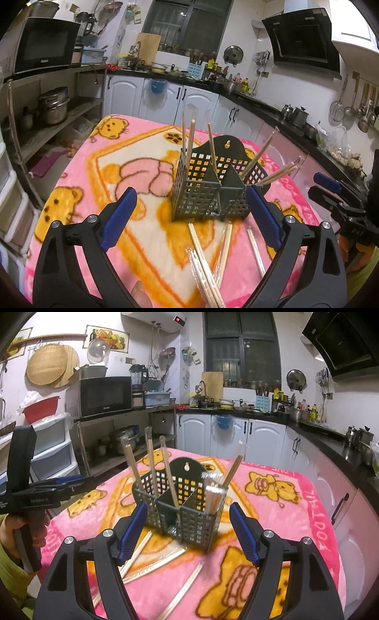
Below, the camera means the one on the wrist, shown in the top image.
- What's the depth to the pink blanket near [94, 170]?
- 0.30 metres or so.
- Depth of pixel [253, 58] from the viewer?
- 1.69 metres from the camera.
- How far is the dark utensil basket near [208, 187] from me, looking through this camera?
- About 0.23 metres from the camera.
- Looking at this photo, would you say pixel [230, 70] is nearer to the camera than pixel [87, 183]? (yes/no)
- No.
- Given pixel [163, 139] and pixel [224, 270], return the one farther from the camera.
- Pixel [163, 139] is the more distant one.
